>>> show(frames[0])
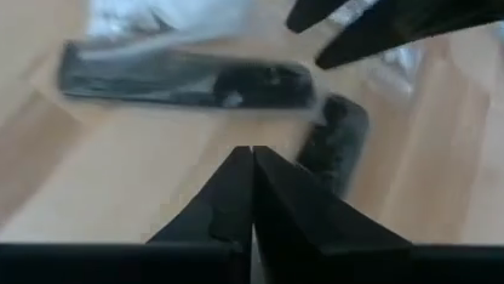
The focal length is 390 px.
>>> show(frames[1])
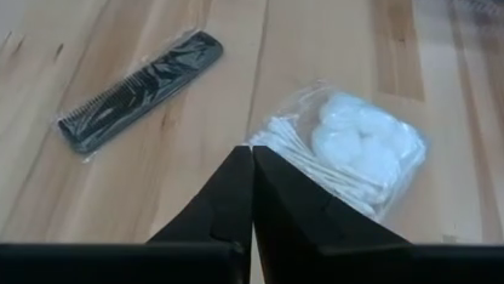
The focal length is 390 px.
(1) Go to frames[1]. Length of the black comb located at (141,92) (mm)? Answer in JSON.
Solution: {"result_mm": 127}
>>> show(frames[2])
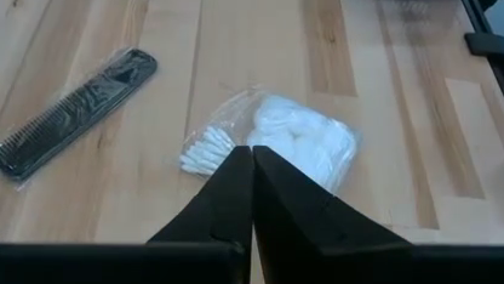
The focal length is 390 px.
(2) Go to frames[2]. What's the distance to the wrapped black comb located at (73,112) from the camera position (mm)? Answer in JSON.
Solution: {"result_mm": 263}
